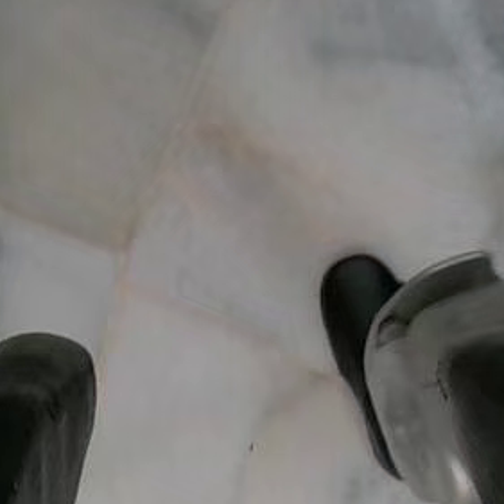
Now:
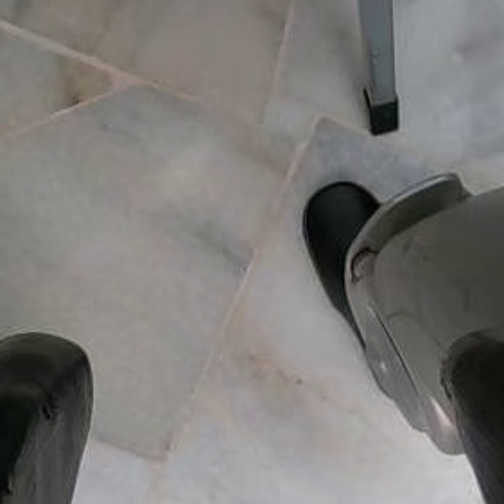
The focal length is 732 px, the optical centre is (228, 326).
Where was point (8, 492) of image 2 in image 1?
on the gripper
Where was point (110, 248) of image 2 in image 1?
[73, 21]
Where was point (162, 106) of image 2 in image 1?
out of view
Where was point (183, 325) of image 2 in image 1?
[148, 100]
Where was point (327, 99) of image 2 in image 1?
out of view
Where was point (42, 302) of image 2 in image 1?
[2, 82]
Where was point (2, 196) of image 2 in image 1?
out of view
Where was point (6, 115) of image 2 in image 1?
out of view
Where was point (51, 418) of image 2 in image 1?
on the gripper
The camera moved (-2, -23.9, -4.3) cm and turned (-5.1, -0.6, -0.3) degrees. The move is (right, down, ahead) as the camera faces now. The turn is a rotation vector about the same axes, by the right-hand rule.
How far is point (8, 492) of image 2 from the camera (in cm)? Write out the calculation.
Match in image 1: it moves with the camera, so can't triangulate
Estimated depth ≈ 6.4 cm
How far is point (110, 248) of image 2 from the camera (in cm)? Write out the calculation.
Match in image 1: (73, 21)
Lens distortion: small
Corrected for the turn = (73, 21) rotated by (5.1, 0.6, 0.3) degrees = (76, -59)
Disparity in y = -59 - 248 = -307 px
Pixels from centre = -59 - 326 = -385 px
Depth = (focal length · move down - pixels from centre · move ahead) / disparity = (732 · (-23.9) - (-385) · (-4.3)) / (-307) = (-17494.8 - 1655.5) / (-307) = -19150.3 / (-307) = 62.4 cm
